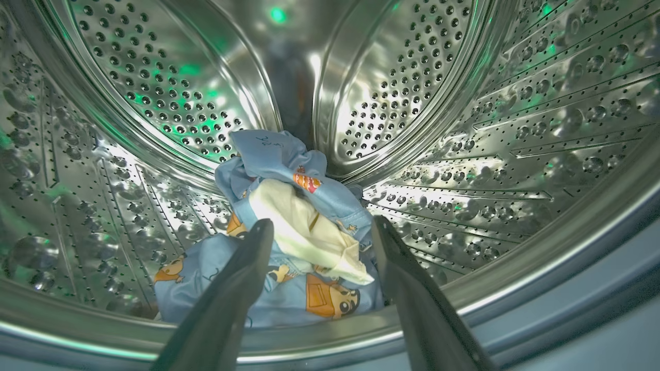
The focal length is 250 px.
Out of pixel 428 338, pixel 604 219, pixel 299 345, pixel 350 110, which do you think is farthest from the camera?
pixel 350 110

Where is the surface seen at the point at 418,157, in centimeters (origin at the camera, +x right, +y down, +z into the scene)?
(13.0, -3.1, 36.7)

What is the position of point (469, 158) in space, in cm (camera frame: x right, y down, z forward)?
(16.7, -2.4, 29.8)

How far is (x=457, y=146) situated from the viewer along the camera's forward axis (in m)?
0.32

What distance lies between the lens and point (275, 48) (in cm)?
27.1

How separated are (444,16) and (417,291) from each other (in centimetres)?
33.0

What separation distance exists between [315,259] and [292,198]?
0.04 meters

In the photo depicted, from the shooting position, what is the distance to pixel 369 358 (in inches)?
5.41

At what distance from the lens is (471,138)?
12.02 inches

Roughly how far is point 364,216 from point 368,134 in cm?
21.1

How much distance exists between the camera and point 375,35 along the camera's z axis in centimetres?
28.8

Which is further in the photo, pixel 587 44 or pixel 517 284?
pixel 587 44

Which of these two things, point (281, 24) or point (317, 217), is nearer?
point (317, 217)

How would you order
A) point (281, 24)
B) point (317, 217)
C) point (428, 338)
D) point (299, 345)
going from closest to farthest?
point (428, 338)
point (299, 345)
point (317, 217)
point (281, 24)

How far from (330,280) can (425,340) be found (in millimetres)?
134

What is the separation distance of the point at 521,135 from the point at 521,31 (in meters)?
0.12

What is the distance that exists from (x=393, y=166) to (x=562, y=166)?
201 millimetres

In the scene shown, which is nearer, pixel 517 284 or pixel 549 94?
pixel 517 284

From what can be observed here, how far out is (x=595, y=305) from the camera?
0.10 m

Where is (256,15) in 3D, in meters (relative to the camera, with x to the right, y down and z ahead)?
(-0.073, -0.165, 0.250)

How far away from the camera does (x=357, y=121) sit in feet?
1.16

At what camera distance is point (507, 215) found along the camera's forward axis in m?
0.24

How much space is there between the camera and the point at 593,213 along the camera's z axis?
0.383 ft
